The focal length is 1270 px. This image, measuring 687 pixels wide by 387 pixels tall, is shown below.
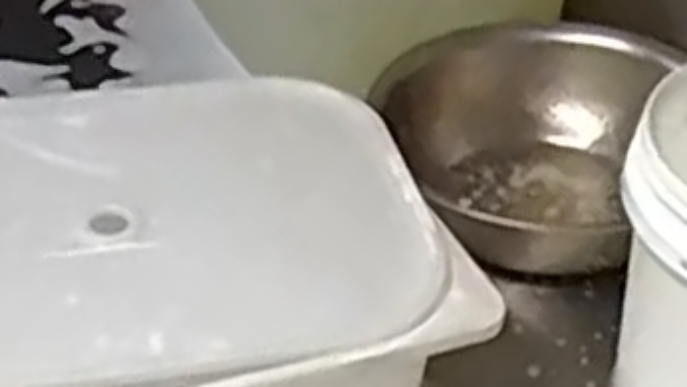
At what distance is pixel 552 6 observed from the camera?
1.086 meters

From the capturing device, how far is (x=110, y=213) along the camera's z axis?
0.792 metres

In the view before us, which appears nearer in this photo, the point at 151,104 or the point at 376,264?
the point at 376,264

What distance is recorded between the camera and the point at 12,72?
44.59 inches

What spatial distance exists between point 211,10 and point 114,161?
0.342 metres

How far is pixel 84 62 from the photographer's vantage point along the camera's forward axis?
1151 millimetres

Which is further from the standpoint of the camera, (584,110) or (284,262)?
(584,110)

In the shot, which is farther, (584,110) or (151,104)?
(584,110)

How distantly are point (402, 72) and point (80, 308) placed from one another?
14.23 inches

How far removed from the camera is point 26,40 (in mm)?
1202

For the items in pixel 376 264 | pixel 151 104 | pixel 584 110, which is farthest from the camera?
pixel 584 110

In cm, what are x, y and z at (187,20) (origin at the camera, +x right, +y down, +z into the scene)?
(-13.9, -15.3, 113.7)

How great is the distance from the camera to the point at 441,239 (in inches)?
30.87

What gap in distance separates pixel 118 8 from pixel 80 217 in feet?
1.630

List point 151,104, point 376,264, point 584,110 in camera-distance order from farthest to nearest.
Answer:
point 584,110
point 151,104
point 376,264

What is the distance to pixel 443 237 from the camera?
78.6 cm

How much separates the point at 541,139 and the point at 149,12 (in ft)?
1.308

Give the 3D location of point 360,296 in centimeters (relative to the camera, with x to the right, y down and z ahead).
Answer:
(1.0, 6.2, 75.5)

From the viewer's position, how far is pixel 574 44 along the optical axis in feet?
3.345

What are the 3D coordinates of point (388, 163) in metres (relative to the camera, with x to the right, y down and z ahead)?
(0.029, -0.019, 0.823)

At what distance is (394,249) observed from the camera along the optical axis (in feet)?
2.555

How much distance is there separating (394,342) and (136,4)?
635mm

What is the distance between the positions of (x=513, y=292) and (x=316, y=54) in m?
0.313
